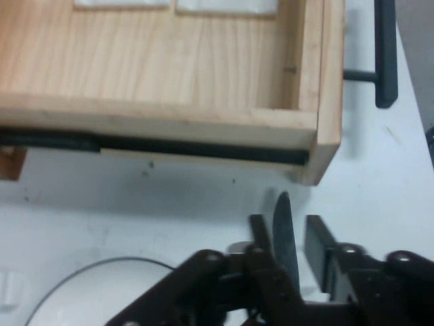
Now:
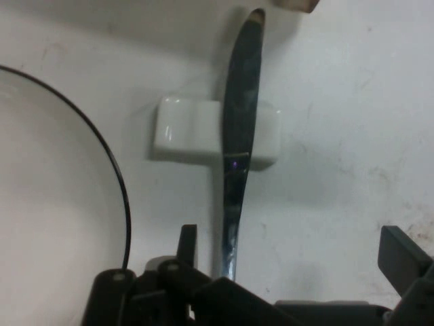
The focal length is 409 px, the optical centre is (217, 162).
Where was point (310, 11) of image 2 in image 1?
[316, 185]
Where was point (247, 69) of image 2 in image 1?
[285, 231]
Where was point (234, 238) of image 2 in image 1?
out of view
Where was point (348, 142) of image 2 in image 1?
hidden
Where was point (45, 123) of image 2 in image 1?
hidden
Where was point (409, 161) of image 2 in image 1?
hidden
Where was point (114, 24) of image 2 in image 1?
[195, 214]
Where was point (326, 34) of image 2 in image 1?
[331, 195]
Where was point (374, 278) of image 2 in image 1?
out of view
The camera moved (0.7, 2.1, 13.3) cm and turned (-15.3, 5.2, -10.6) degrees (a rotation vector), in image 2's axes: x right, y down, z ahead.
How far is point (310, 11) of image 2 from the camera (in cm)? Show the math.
Same point in image 1: (316, 185)
Lens distortion: small
With the camera's turn undone = (316, 185) rotated by (15.3, -5.2, 10.6) degrees = (283, 90)
Shift in y = 90 - 11 = 79 px
Pixels from centre = 90 - 162 = -72 px
Depth = (focal length * move down - pixels from centre * move ahead) / shift = (409 * 2.1 - (-72) * 13.3) / 79 = (858.9 - (-957.6)) / 79 = 1816.5 / 79 = 23.0 cm
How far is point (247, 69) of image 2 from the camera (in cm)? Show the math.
Same point in image 1: (285, 231)
Lens distortion: small
With the camera's turn undone = (285, 231) rotated by (15.3, -5.2, 10.6) degrees = (243, 129)
Shift in y = 129 - 69 = 60 px
Pixels from centre = 129 - 162 = -33 px
Depth = (focal length * move down - pixels from centre * move ahead) / shift = (409 * 2.1 - (-33) * 13.3) / 60 = (858.9 - (-438.9)) / 60 = 1297.8 / 60 = 21.6 cm
